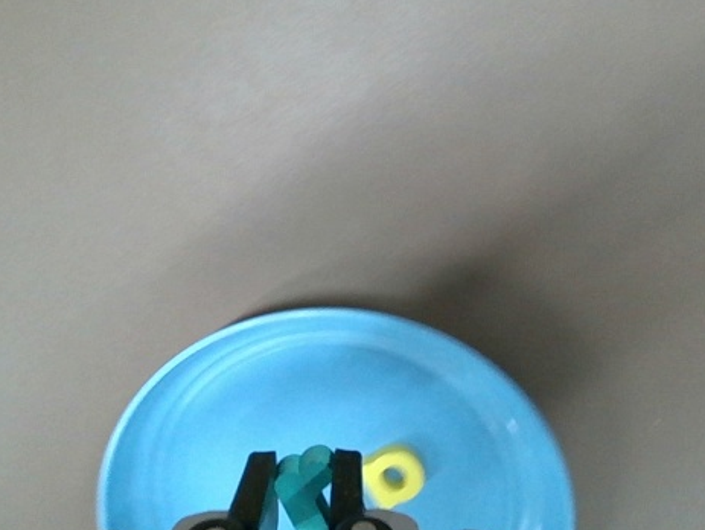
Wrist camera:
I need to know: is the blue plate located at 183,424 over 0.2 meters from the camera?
yes
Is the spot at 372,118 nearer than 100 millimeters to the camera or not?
no
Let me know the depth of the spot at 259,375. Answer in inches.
~9.6 inches
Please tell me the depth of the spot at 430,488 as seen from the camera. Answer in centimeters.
~25.6 centimeters
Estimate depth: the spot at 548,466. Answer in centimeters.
~23.5 centimeters
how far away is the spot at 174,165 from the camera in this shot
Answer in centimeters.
~23.5 centimeters
